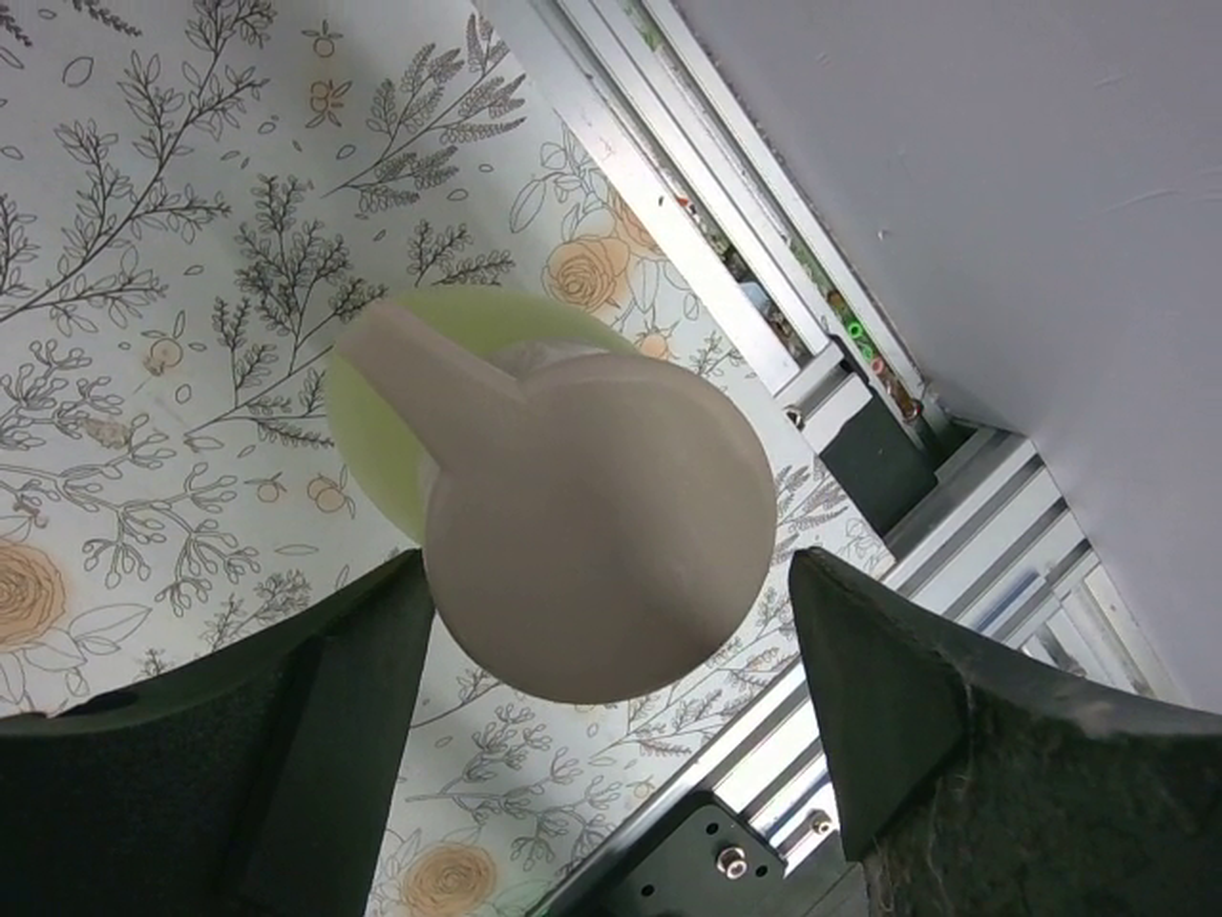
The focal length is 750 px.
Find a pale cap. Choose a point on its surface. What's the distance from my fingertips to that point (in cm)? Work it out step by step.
Where the fingertips would meet: pixel (614, 560), depth ≈ 14.9 cm
Pale cap: pixel (602, 526), depth ≈ 11.1 cm
Forward = object depth - fingertip depth = 11.1 - 14.9 = -3.8 cm
Right of the fingertips ≈ -0.2 cm
Down from the fingertips ≈ -1.0 cm
Total distance = sqrt(forward^2 + right^2 + down^2) = sqrt((-3.8)^2 + (-0.2)^2 + (-1.0)^2) = 3.9 cm
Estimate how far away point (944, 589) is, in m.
0.351
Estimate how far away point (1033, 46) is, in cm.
19.6
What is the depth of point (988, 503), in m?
0.347
